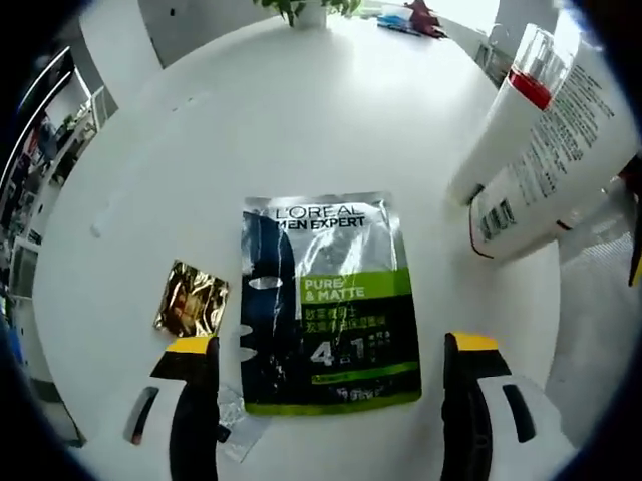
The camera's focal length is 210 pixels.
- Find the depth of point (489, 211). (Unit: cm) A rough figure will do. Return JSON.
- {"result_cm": 10}
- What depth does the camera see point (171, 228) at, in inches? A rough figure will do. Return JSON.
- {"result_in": 6}
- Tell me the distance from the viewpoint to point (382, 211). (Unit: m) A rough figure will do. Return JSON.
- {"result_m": 0.16}
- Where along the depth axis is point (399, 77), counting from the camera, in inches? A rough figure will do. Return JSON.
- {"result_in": 10}
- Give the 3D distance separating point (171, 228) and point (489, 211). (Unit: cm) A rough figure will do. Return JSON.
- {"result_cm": 25}
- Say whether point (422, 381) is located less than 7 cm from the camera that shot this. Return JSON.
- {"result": false}
